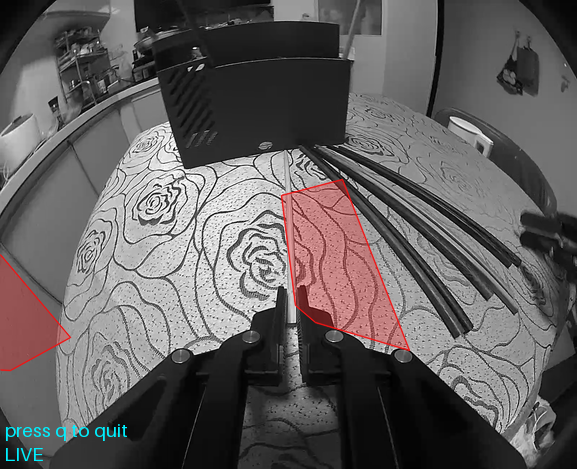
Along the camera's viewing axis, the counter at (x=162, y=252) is 6.2 inches out.
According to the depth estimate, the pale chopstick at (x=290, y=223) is 6.7 inches from the camera.
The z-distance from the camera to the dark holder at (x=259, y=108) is 8.2 inches.
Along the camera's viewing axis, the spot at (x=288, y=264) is 5.8 inches out.
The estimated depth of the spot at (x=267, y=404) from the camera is 3.6 inches.
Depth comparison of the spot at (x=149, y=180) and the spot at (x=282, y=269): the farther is the spot at (x=149, y=180).
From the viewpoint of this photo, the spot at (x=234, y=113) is 8.1 inches away.
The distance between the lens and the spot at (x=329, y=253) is 6.0 inches.
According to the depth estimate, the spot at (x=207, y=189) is 8.1 inches from the camera.
